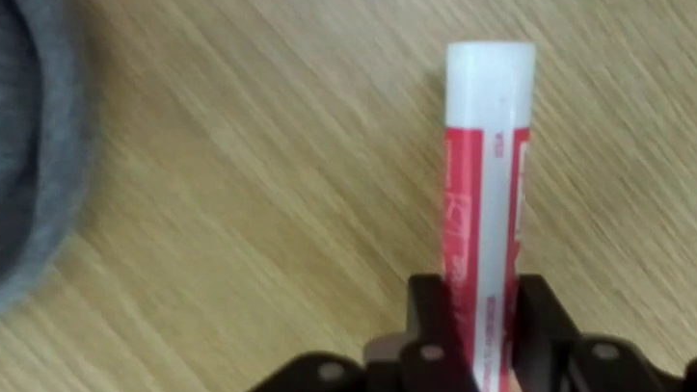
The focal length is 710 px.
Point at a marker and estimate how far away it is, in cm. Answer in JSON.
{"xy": [490, 186], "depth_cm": 15.5}
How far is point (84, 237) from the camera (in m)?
0.185
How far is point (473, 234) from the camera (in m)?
0.158
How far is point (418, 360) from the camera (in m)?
0.125
